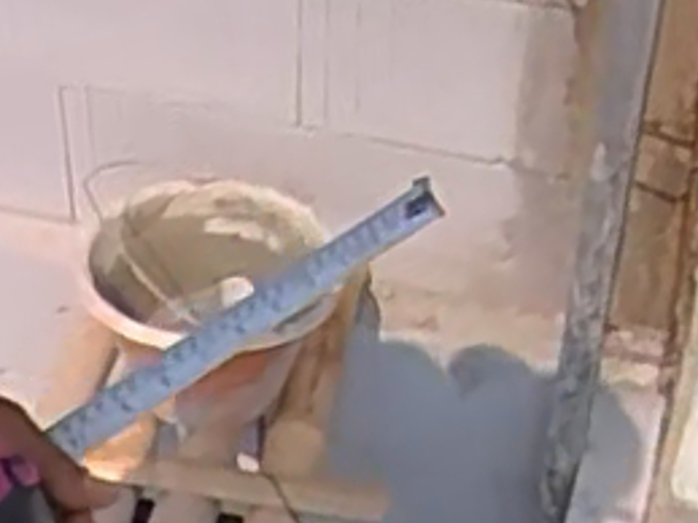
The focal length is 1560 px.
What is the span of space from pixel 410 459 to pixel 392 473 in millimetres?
34

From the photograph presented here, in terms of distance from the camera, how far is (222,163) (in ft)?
5.999

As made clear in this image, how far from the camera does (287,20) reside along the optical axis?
1.712m

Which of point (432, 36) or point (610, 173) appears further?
point (432, 36)

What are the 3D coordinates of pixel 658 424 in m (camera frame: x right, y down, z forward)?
(0.354, 0.187, 1.805)

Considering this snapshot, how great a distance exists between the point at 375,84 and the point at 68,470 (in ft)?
3.691

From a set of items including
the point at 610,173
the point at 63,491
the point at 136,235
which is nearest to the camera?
the point at 63,491

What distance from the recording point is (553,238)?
73.63 inches

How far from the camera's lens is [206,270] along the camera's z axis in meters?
1.664

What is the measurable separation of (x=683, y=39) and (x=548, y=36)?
0.138 metres

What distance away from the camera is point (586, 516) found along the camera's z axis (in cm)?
163.9

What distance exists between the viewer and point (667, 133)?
5.405 ft

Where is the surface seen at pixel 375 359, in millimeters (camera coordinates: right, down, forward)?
(34, 125, 1978)

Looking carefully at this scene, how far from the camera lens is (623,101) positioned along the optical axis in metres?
1.392

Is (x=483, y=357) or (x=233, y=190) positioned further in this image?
(x=483, y=357)

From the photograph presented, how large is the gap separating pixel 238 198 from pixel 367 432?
46.4cm

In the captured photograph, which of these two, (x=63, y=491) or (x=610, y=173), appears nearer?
(x=63, y=491)

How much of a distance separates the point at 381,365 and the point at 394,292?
0.119 metres

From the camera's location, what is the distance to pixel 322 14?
169.9cm

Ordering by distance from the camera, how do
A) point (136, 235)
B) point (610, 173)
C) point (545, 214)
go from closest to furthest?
1. point (610, 173)
2. point (136, 235)
3. point (545, 214)

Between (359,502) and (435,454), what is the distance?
0.430 meters

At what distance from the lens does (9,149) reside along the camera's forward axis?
192.2 cm

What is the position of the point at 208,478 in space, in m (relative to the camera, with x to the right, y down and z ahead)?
(-0.144, 0.222, 1.589)
